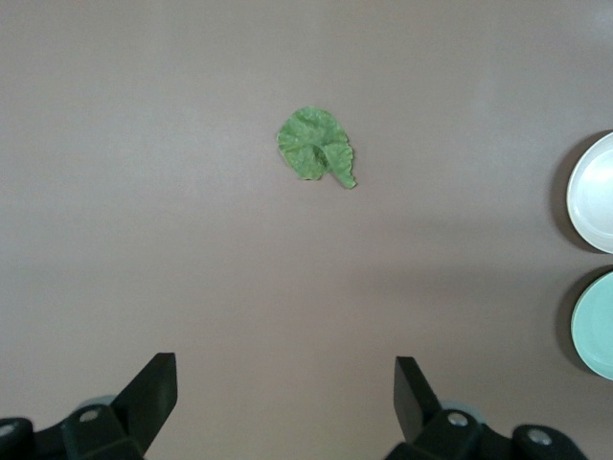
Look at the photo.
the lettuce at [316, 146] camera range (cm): 59.2
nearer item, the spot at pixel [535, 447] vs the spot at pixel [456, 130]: spot at pixel [535, 447]
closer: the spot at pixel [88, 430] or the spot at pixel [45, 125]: spot at pixel [88, 430]
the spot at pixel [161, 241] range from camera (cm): 62.5
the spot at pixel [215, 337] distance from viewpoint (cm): 64.4
